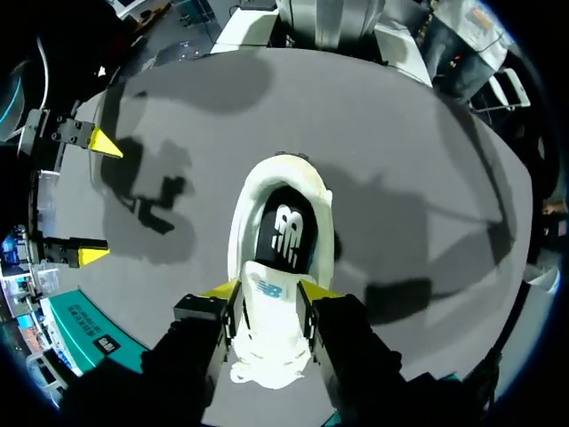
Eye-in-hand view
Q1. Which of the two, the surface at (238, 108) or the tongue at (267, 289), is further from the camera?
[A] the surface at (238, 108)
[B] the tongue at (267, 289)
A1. A

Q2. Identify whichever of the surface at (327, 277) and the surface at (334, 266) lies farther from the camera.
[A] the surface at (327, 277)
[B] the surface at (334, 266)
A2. B

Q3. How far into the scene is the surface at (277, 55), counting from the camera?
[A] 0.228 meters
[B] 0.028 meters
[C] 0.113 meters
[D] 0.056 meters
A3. A

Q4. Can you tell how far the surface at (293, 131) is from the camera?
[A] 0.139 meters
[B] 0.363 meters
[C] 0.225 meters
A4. C

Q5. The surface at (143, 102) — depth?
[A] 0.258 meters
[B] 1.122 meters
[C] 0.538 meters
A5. A

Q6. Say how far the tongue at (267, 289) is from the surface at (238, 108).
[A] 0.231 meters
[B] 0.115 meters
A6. A

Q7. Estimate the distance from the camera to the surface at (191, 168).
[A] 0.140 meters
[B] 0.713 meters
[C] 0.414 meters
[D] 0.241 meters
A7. D

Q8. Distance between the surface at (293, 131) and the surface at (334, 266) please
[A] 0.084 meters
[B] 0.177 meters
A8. B

